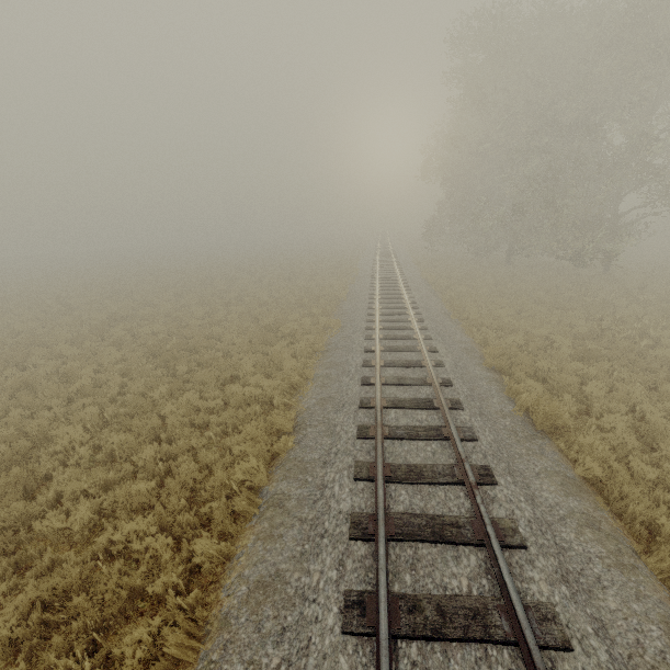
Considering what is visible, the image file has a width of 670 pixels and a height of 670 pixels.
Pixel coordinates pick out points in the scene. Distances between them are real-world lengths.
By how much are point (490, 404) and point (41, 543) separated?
9638 mm

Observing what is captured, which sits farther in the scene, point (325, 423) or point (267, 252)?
point (267, 252)

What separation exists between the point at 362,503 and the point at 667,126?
1162 inches

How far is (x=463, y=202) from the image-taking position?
28748 millimetres

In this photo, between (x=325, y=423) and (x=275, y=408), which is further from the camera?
(x=275, y=408)

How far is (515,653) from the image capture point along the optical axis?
3.74 meters

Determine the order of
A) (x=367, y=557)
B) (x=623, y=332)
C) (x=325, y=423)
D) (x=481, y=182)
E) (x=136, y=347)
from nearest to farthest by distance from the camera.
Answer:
(x=367, y=557) < (x=325, y=423) < (x=623, y=332) < (x=136, y=347) < (x=481, y=182)

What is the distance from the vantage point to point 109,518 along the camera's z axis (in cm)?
665

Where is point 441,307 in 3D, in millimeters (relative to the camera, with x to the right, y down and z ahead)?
(5516, -1420, 18118)

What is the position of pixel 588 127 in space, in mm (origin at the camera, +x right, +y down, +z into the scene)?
(14147, -11572, 19449)

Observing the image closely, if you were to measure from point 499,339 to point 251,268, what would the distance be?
2598cm

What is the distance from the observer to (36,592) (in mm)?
4929

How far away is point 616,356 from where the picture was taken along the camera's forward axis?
11.5m

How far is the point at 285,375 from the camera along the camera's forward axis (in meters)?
11.5

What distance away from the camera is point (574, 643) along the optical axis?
3.79m

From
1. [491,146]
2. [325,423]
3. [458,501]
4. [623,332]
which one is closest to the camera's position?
[458,501]

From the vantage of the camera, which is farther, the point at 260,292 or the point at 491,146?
the point at 491,146

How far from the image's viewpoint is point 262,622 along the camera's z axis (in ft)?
14.1

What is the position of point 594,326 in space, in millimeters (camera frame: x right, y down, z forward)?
(10335, -348, 13809)

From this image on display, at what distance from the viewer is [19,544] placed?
20.3 ft
